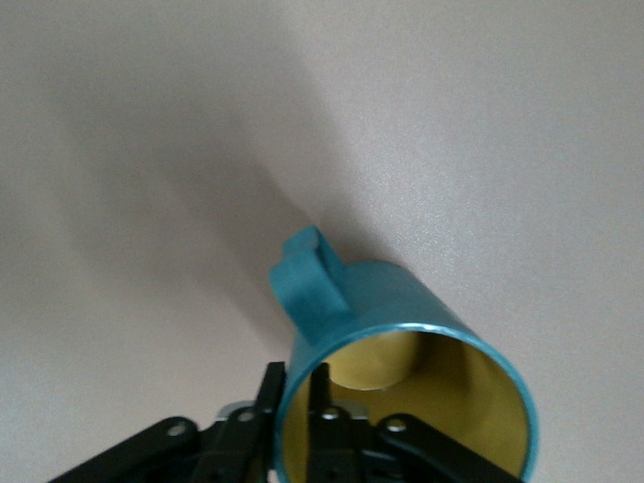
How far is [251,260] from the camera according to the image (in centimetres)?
20.4

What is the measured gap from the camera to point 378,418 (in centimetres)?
18.5

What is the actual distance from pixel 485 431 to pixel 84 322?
0.674 feet

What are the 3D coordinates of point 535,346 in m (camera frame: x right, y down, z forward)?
(0.117, 0.057, 0.213)

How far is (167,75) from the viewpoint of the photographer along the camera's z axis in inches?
7.33

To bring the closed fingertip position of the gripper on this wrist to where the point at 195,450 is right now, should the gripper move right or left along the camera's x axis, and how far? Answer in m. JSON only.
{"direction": "left", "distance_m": 0.026}

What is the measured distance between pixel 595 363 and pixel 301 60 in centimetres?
22.5

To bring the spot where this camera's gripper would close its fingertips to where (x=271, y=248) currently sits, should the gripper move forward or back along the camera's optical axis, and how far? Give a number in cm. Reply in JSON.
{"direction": "forward", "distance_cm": 3.9}

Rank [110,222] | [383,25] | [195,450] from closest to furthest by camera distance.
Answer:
[195,450] < [383,25] < [110,222]

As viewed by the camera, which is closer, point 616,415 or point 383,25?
point 383,25

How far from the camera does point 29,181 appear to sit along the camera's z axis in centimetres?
19.7

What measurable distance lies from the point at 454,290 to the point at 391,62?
119 mm

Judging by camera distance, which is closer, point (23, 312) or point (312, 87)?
point (312, 87)

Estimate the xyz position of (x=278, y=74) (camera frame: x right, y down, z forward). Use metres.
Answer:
(-0.022, -0.081, 0.186)

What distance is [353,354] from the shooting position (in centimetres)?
20.8

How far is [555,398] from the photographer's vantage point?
219mm

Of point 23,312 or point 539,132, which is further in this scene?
point 23,312

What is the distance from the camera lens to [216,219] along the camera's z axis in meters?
0.200

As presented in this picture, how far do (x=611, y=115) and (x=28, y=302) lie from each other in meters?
0.316

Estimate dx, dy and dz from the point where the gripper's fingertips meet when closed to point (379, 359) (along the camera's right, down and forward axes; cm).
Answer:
(4.1, 0.3, 4.5)

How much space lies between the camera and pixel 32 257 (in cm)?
20.5

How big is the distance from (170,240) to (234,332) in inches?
2.36

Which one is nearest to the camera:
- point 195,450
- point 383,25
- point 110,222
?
point 195,450

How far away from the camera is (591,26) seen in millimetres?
180

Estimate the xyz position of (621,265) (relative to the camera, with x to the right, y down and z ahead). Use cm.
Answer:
(15.7, 1.2, 20.3)

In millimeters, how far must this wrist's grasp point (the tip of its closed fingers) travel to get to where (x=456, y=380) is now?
72
